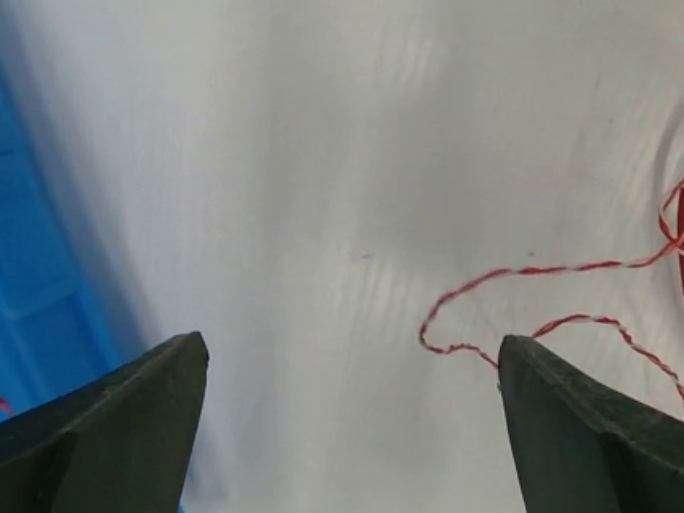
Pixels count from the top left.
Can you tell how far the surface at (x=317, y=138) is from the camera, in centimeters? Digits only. 19.6
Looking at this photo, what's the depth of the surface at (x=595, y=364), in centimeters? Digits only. 20.1
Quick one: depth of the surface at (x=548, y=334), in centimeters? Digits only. 20.1
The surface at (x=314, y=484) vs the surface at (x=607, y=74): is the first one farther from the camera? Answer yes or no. Yes.
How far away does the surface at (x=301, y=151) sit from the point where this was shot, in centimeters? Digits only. 19.8
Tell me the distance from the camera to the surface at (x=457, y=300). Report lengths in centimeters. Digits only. 20.4
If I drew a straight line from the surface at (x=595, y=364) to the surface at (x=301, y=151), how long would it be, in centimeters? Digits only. 11.8
